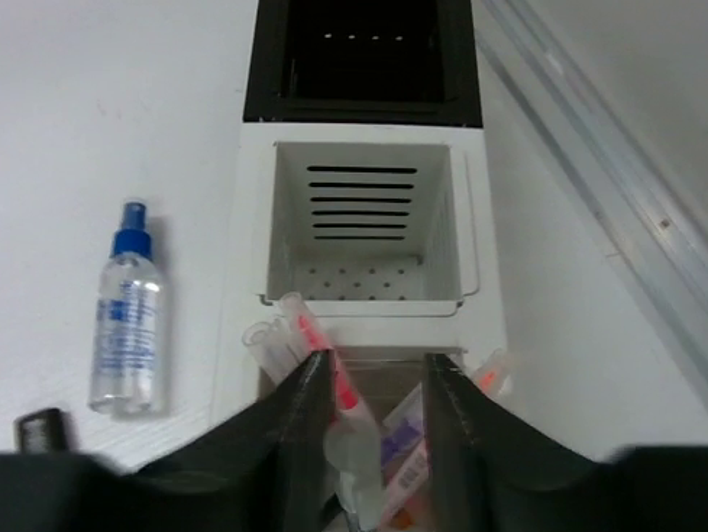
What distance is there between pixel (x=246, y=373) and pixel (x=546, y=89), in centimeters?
Somewhere around 37.0 centimeters.

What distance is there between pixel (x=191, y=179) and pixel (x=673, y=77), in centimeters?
Somewhere around 35.2 centimeters.

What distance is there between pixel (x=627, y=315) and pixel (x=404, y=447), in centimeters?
Somewhere around 21.1 centimeters.

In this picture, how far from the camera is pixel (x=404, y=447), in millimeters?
About 207 millimeters from the camera.

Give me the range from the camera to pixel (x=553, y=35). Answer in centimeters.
I'd estimate 49.1 centimeters.

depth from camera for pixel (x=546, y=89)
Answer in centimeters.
It's 45.8 centimeters away.

